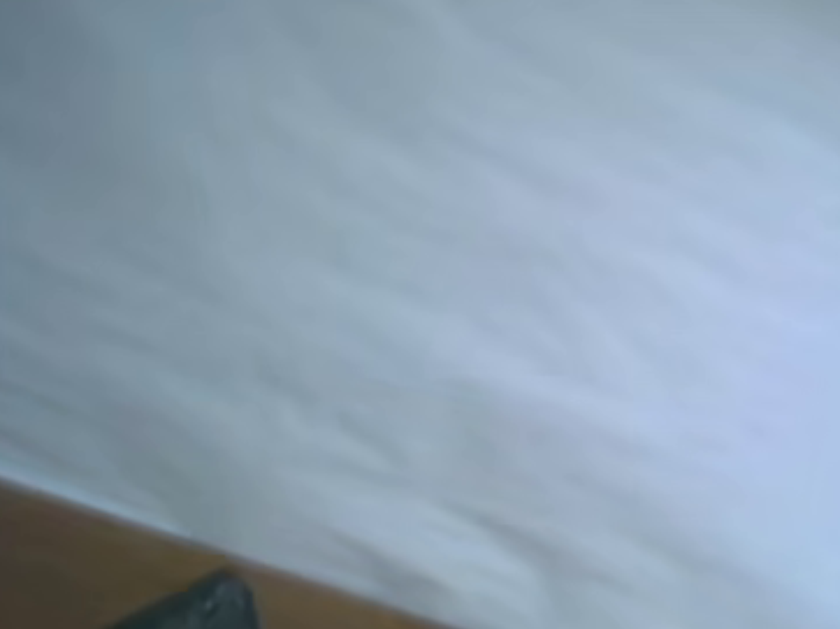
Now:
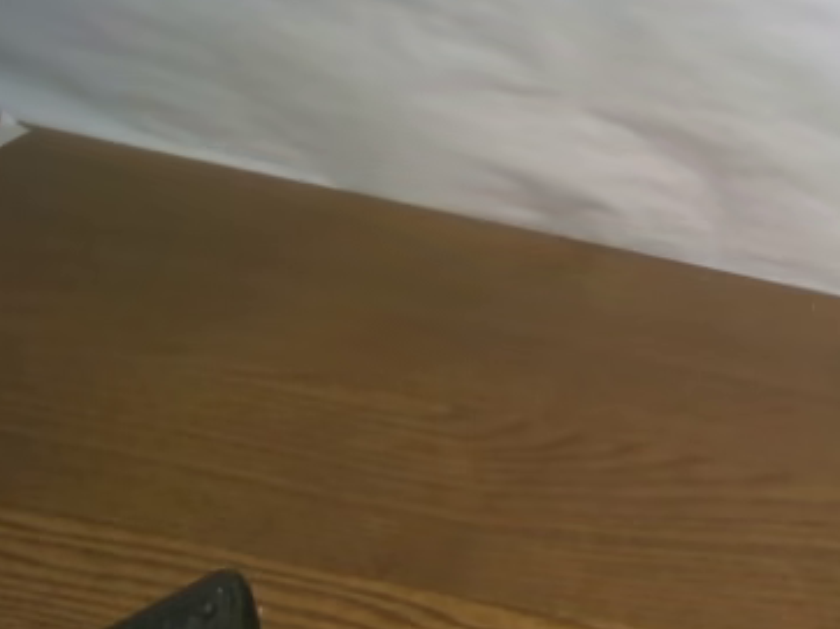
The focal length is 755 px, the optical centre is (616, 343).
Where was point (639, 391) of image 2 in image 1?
out of view
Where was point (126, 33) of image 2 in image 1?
[20, 376]
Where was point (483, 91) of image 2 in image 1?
[348, 475]
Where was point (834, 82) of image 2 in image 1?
[652, 509]
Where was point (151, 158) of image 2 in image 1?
[2, 489]
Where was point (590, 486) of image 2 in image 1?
out of view
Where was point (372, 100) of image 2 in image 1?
[242, 467]
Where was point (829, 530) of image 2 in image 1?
out of view
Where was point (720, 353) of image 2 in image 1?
out of view
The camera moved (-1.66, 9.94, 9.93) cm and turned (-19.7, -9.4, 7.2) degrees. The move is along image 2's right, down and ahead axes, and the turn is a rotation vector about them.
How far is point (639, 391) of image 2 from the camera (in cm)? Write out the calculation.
In image 1: out of view, so can't triangulate
Depth by eye ~ 46.1 cm
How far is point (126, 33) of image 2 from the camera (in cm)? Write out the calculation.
In image 1: (20, 376)
Lens distortion: too large to triangulate
Depth by eye ~ 58.6 cm
